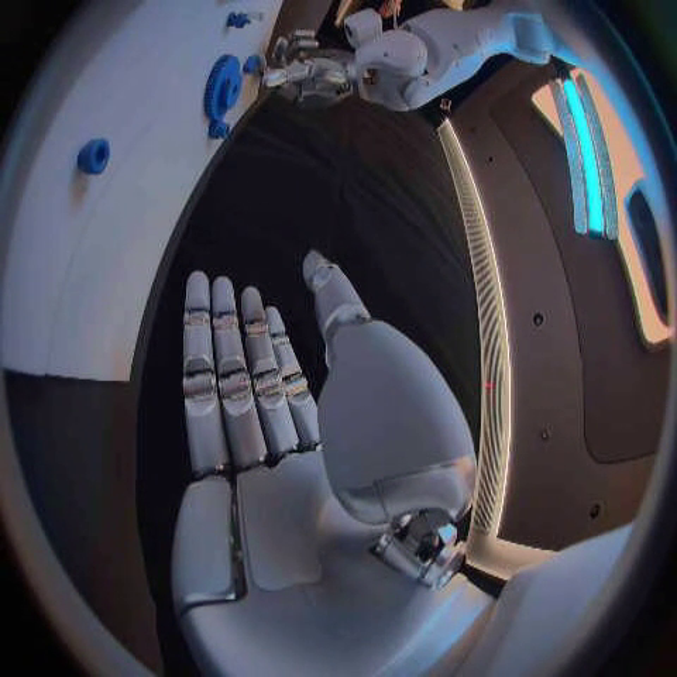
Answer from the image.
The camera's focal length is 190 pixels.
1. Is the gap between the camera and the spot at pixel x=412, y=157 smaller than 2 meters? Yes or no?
Yes.
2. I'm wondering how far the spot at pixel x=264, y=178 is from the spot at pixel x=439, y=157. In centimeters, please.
200.8 centimeters.
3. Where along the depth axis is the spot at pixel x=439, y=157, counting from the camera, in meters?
1.515 meters.
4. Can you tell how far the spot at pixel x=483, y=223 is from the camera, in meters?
1.216 meters.
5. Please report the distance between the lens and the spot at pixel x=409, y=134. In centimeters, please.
128.2 centimeters.
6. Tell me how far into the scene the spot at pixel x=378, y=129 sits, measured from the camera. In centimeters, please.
104.2 centimeters.
